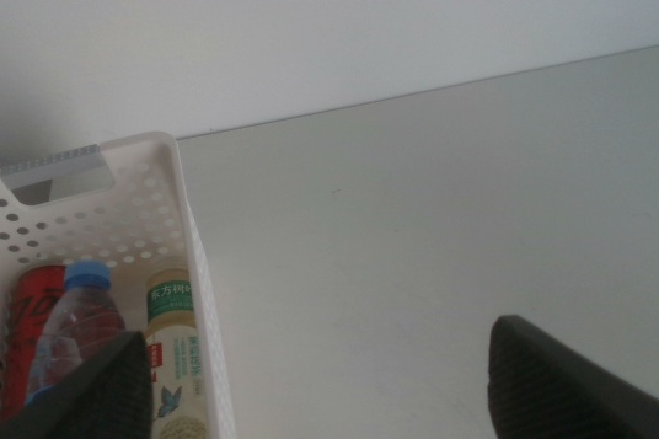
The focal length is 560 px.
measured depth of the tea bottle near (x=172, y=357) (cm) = 38.2
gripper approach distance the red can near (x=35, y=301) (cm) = 26.4
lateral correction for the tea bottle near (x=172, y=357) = left
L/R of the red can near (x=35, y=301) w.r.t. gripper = left
